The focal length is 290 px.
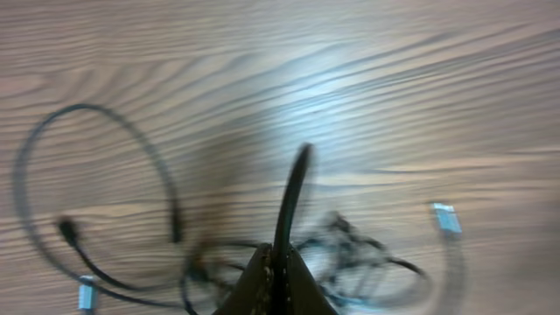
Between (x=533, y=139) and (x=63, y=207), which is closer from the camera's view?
(x=63, y=207)

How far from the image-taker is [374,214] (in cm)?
27.4

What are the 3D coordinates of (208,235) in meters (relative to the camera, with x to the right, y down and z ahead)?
(-0.068, 0.073, 0.266)

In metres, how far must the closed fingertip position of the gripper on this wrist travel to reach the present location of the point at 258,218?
0.175

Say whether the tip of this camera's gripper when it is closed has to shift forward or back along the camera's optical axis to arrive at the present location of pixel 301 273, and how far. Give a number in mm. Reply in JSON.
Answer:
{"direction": "back", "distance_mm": 24}

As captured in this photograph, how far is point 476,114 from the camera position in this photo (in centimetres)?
27.2

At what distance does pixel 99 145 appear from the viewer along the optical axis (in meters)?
0.254

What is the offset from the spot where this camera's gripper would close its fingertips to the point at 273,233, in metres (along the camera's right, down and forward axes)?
(-0.006, 0.038, 0.174)

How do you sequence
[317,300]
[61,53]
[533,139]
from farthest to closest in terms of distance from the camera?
[533,139] > [61,53] > [317,300]

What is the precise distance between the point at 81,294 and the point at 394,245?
0.301 metres

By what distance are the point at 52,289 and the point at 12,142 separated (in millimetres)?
139

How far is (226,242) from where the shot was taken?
268 millimetres

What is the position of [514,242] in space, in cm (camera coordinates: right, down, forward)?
(23.6, 8.6, 28.5)

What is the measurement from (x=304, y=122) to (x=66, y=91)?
0.700 feet

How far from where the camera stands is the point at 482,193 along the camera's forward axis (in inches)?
10.97

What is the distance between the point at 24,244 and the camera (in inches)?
10.12

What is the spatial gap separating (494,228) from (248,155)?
0.256 m

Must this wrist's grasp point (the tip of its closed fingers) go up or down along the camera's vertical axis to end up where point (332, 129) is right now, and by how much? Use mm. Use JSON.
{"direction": "up", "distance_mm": 60}

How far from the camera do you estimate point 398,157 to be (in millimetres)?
271

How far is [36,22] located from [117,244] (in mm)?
207

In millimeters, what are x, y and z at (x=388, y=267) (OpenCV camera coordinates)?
(107, 108, 279)

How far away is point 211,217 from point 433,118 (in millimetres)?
230

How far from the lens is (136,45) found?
0.817 ft

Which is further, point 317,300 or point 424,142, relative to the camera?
point 424,142

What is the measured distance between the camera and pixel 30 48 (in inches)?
9.62

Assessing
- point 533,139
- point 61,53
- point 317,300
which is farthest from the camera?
point 533,139
